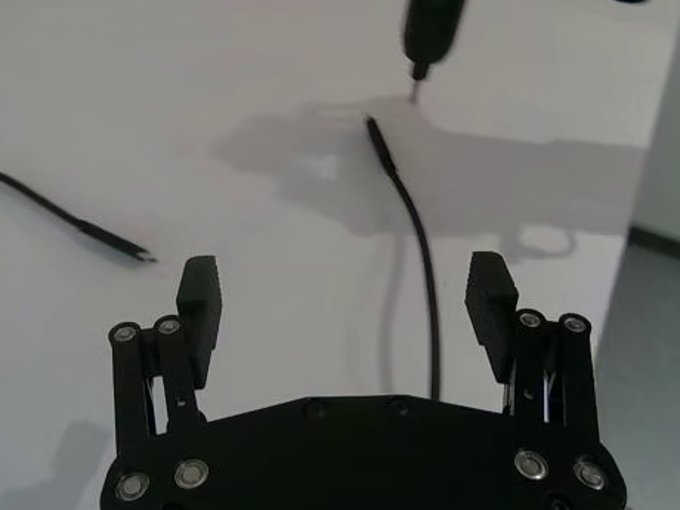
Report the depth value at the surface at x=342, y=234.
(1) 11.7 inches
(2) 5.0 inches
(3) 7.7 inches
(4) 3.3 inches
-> 1
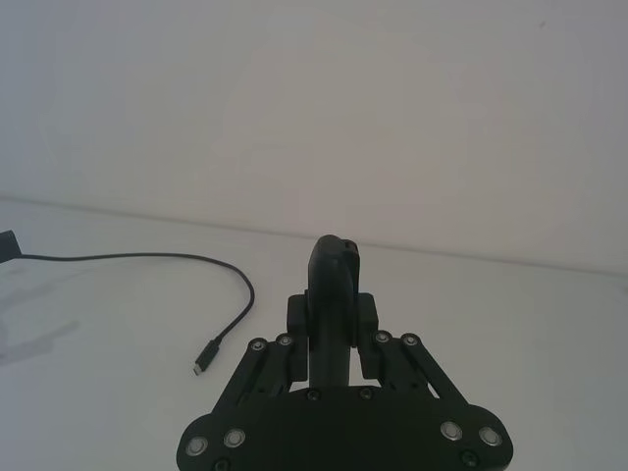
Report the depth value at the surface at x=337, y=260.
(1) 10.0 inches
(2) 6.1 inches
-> 2
